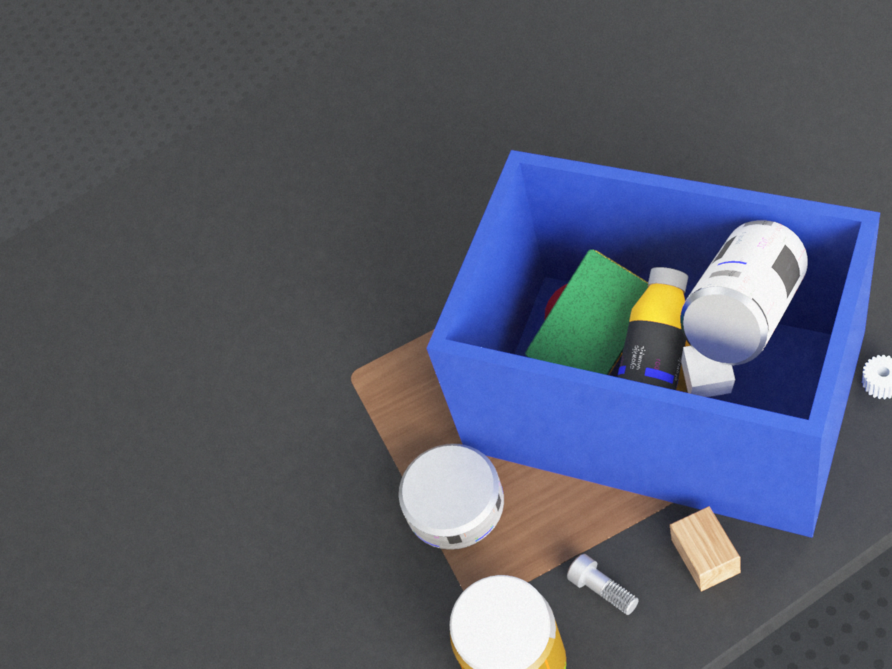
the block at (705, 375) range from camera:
103.8 centimeters
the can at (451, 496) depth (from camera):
112.9 centimeters
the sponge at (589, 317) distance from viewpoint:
112.4 centimeters
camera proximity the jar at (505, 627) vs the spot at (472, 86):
the jar at (505, 627)
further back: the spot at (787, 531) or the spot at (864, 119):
the spot at (864, 119)
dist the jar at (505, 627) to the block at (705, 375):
24.3 centimeters
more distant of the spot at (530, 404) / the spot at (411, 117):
the spot at (411, 117)
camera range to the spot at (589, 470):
113.3 centimeters
